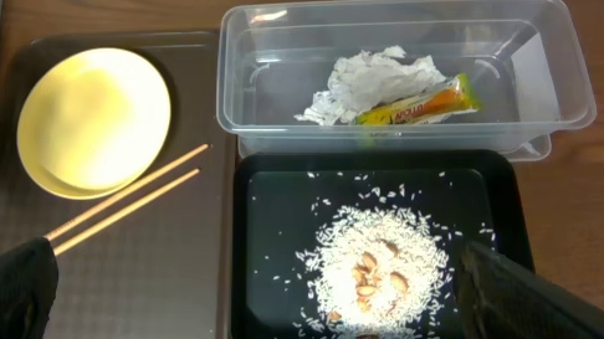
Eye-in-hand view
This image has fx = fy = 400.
Tell me how much farther the gripper must advance to line up with the black tray at (470,196).
A: 0.27 m
B: 0.18 m
C: 0.07 m
D: 0.11 m
A
left or right for the black tray at (470,196)
A: right
B: left
A
